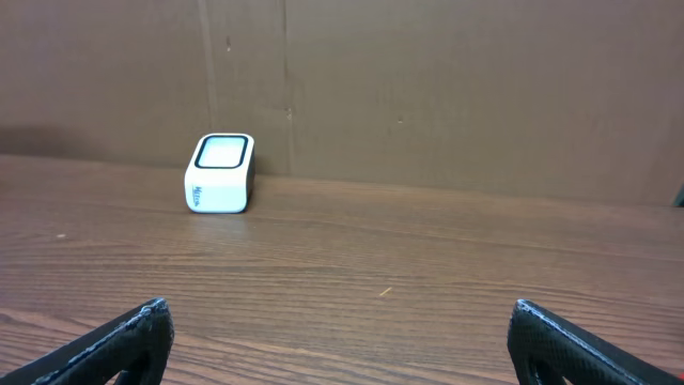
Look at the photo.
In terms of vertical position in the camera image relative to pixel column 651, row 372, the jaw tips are further up.
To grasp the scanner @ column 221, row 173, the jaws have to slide left.
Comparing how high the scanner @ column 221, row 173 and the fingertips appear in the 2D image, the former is higher.
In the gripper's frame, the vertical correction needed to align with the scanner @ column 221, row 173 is 12 cm down.
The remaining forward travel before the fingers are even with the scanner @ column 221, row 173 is 40 cm.
